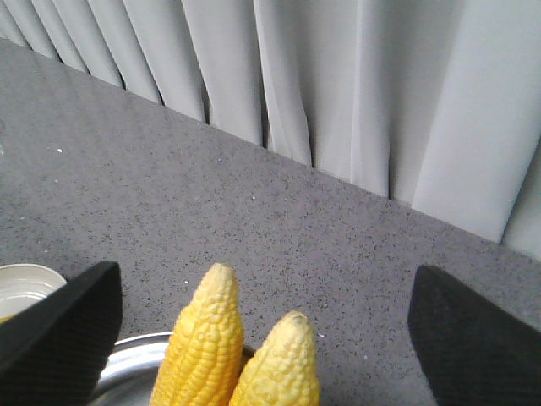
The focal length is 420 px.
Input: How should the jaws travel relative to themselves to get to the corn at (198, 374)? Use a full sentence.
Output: Reaching the corn at (198, 374) means the fingers travel 1.5 in left, 4.0 in down and 2.9 in forward.
